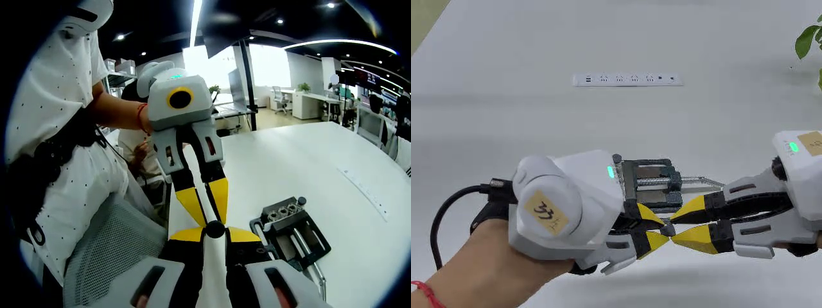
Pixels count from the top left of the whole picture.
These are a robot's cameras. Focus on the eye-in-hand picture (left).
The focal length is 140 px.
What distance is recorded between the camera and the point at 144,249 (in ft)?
0.706

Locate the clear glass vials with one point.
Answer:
(282,213)

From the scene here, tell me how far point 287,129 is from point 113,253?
0.877 metres

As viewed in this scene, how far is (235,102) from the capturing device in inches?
34.05

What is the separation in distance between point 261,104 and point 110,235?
5062 mm

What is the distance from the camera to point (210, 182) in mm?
140

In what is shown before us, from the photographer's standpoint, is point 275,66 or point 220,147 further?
point 275,66

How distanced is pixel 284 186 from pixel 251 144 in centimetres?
28.3

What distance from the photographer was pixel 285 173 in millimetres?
378

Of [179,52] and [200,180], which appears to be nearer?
[200,180]

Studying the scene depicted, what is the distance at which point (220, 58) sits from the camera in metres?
3.387

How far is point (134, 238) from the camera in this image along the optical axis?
210mm

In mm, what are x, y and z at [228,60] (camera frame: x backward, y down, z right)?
(-3431, -3267, 561)

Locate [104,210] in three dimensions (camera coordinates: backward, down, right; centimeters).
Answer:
(-18.2, 8.8, -19.7)

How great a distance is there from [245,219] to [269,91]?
4.977 metres

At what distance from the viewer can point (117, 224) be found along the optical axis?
19.3 centimetres

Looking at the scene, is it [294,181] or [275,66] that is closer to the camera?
[294,181]

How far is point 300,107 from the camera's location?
9.494ft
